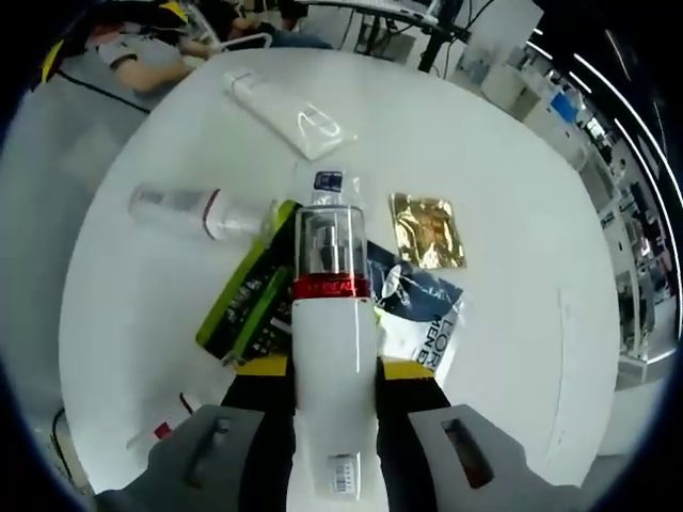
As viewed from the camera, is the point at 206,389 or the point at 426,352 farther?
the point at 426,352

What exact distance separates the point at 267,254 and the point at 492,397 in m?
0.215

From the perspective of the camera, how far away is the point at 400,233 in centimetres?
16.6

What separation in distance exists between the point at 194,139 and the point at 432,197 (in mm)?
242

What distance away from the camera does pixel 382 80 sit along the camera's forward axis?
10.65 inches

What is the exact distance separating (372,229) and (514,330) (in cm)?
16.5

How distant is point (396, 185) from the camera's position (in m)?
0.185

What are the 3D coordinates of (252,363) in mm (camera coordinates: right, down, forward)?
(-38, 47, 88)

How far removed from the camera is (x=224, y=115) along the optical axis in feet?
0.630

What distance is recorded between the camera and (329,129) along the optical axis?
0.192 metres

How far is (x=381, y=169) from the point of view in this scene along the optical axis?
7.47 inches

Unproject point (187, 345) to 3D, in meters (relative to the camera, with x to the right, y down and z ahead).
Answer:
(-0.097, 0.057, 0.115)

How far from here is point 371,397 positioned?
0.283ft

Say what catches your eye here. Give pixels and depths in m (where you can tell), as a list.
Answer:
- dark blue sachet [418,312]: 0.141 m
- small clear sachet [326,184]
- green box [248,309]: 0.128 m
- white pump bottle [333,320]: 0.094 m
- gold sachet [427,229]: 0.171 m
- flat white tube [288,107]: 0.184 m

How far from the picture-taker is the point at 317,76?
0.247 m

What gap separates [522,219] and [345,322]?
0.872ft

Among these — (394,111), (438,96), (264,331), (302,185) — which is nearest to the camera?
(264,331)

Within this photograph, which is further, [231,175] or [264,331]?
[231,175]
